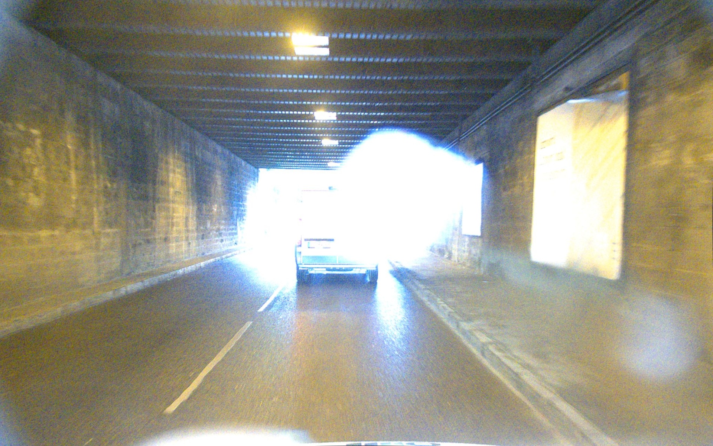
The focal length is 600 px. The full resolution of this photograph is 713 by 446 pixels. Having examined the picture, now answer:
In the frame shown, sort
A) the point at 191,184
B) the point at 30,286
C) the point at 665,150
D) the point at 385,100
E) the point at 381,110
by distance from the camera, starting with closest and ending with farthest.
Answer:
1. the point at 665,150
2. the point at 30,286
3. the point at 385,100
4. the point at 381,110
5. the point at 191,184

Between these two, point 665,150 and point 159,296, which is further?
point 159,296

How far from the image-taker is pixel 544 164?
1075 centimetres

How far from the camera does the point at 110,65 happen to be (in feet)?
43.5

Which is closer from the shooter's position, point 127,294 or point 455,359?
point 455,359

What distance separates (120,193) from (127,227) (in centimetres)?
87

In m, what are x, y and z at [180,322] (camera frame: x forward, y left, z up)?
(8.78, 2.66, -1.44)

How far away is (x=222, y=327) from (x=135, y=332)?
45.4 inches

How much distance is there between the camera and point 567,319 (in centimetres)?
791

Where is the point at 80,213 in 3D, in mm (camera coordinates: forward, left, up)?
(11437, 5380, 102)

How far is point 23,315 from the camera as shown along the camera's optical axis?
8477 millimetres

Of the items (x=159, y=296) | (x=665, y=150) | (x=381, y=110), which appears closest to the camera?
(x=665, y=150)

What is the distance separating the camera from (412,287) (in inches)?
515

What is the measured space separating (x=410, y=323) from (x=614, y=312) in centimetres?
279

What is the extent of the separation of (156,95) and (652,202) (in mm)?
13232

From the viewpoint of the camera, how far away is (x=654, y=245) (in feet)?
22.7

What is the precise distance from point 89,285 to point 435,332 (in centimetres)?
732

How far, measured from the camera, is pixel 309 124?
2086cm

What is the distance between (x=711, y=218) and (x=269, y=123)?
16.7 metres

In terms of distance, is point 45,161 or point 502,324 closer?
point 502,324

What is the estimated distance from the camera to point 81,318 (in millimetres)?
9133

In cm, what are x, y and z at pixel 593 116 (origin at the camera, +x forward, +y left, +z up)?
(861, -333, 141)

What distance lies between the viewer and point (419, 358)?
22.3ft
